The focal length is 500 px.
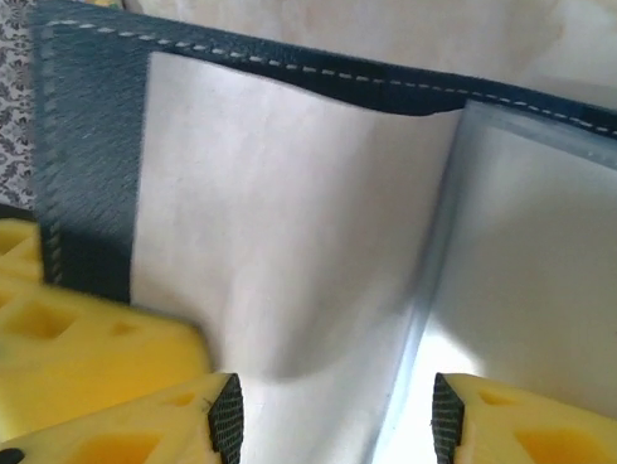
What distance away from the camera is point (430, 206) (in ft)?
0.332

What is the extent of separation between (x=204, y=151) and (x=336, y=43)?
2.93 inches

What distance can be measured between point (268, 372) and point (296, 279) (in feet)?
0.077

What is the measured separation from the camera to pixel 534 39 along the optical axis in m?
0.086

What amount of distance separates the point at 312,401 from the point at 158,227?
0.176 ft

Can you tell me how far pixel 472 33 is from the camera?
0.098 m

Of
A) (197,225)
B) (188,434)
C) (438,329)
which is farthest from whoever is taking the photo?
(438,329)

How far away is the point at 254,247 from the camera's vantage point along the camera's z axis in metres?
0.090

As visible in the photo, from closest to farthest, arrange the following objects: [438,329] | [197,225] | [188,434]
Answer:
1. [188,434]
2. [197,225]
3. [438,329]

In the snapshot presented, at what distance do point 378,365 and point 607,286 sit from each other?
5.6 cm

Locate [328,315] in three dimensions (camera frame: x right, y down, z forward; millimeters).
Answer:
(4, 17, 102)

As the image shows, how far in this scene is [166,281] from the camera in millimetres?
97

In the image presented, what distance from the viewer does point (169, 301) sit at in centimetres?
9.9

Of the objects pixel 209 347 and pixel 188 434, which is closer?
pixel 188 434

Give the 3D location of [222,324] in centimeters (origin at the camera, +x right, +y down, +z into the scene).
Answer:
(-1.7, 1.8, 9.9)

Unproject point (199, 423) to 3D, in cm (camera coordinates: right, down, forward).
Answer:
(-1.6, 2.7, 7.3)

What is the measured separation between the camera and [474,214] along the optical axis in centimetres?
10.0

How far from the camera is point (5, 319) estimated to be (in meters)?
0.093

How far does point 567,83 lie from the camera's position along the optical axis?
8.2cm

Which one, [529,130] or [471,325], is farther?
[471,325]

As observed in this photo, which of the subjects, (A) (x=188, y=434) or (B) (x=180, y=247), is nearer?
(A) (x=188, y=434)

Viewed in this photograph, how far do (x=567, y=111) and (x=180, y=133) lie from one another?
0.066 metres
